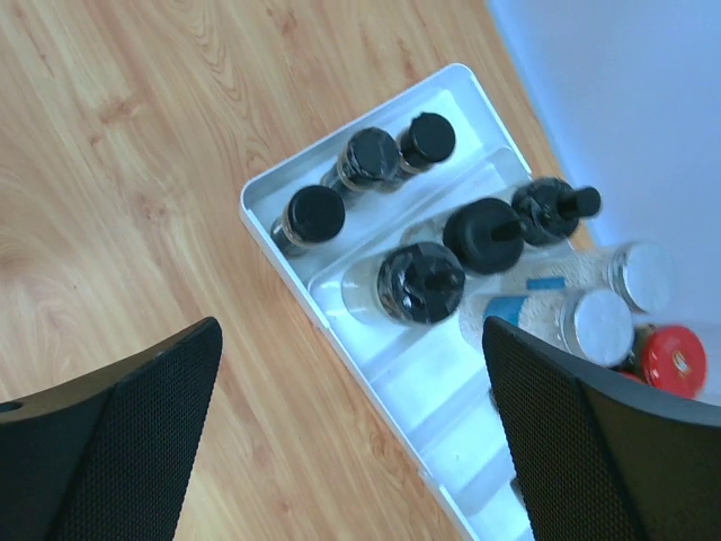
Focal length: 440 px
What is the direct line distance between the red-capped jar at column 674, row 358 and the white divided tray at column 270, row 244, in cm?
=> 34.1 cm
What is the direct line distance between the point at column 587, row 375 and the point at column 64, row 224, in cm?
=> 38.3 cm
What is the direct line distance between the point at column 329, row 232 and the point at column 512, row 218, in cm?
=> 14.9 cm
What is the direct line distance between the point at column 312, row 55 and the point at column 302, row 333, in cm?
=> 27.0 cm
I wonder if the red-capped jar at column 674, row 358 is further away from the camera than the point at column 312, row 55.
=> no
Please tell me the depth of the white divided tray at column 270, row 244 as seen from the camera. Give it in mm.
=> 353 mm
